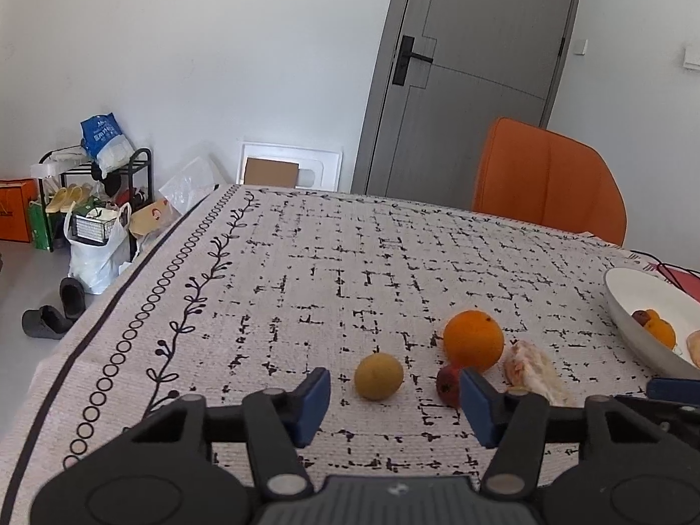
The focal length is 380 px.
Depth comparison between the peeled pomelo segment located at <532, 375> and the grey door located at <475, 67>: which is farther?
The grey door.
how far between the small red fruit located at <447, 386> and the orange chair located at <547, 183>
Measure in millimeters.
About 779 millimeters.
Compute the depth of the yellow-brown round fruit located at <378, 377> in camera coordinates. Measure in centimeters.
About 19.8 centimeters.
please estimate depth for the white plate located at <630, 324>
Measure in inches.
About 11.2 inches.
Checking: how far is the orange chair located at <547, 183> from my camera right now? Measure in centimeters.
About 83.7 centimeters.
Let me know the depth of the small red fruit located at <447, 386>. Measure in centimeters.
About 20.6 centimeters.
